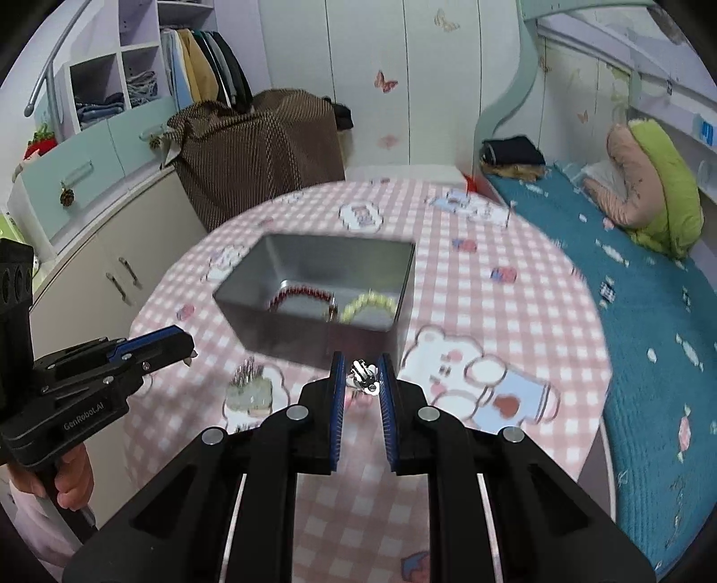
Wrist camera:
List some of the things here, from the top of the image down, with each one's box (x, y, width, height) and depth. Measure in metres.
hanging clothes: [210, 32, 43, 81], 1.073 m
brown cloth: [167, 90, 178, 141], 0.797 m
black folded clothing: [480, 135, 65, 31], 1.076 m
gray storage box: [214, 234, 201, 136], 0.260 m
red bead bracelet: [268, 285, 67, 26], 0.270 m

